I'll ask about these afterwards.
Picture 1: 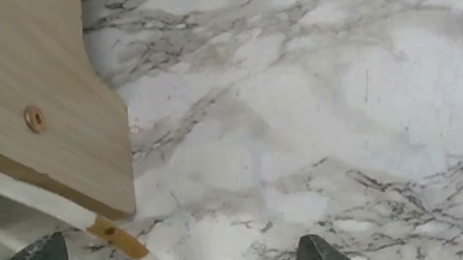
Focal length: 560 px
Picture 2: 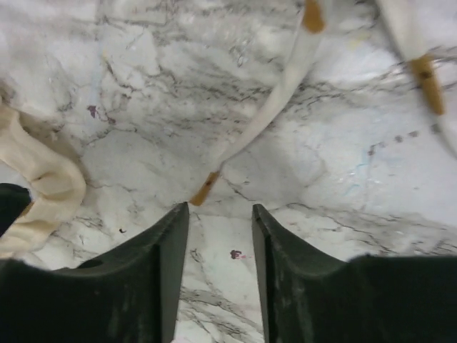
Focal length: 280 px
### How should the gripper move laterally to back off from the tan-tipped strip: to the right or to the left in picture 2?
Left.

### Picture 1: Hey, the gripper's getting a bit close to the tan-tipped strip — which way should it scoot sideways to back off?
Right.

